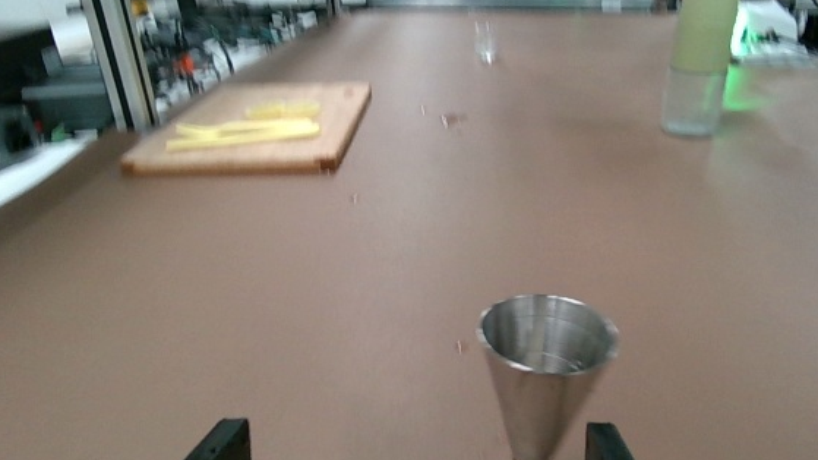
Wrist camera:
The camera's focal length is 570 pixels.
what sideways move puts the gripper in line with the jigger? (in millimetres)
right 51
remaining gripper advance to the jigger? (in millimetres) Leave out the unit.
81
